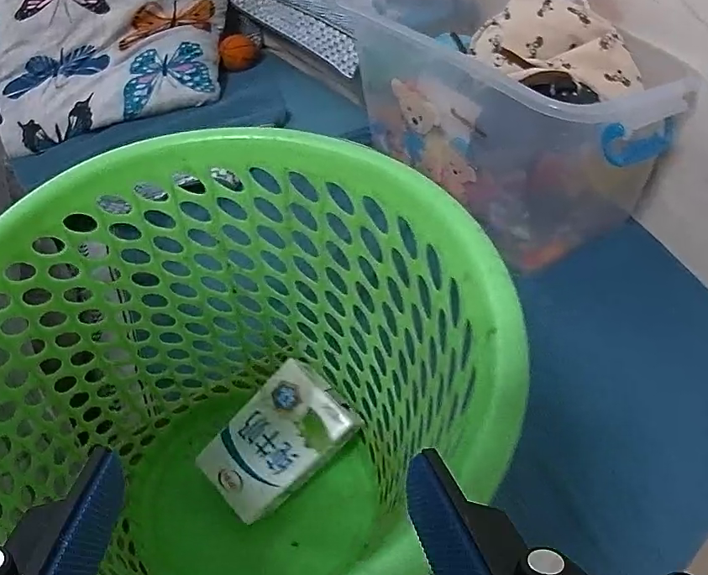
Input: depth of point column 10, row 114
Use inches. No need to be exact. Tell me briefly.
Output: Roughly 35 inches.
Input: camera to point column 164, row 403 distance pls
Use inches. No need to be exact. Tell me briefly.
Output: Close to 15 inches.
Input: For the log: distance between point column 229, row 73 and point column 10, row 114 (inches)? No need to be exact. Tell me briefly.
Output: Around 20 inches, point to point.
